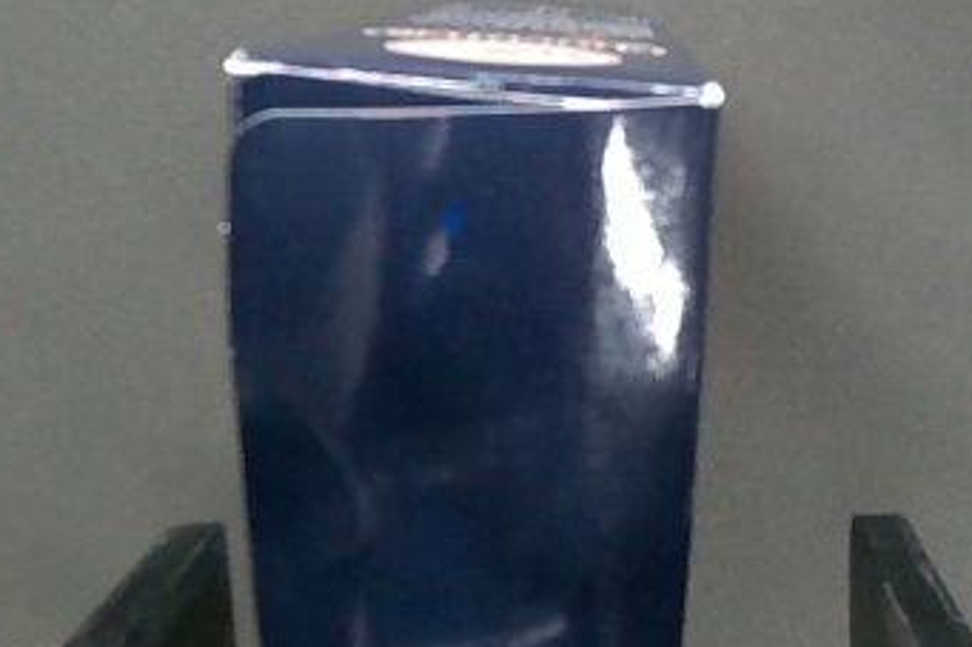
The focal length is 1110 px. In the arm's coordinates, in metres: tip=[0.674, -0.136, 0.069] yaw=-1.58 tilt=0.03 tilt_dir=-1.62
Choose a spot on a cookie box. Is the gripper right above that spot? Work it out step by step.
Cookie box: pixel (468, 454)
Going straight down, the gripper lands at: (530, 522)
Error right in the image ≈ -0.002 m
Error up in the image ≈ 0.035 m
Image right, in the arm's axes = (cos(yaw), sin(yaw)) = (cos(-1.58), sin(-1.58)) = (-0.009, -1.000)
Image up, in the arm's axes = (-sin(yaw), cos(yaw)) = (1.000, -0.009)
Move = error right × image right + error up × image up = -0.002 × (-0.009, -1.000) + 0.035 × (1.000, -0.009) = (0.035, 0.002) m
New position = tip + move = (0.674, -0.136) + (0.035, 0.002) = (0.709, -0.134) m
Length of the move = √(0.035² + 0.002²) = 0.035 m
Lined up (within 0.02 m)? 0.035 ≥ 0.02, so no
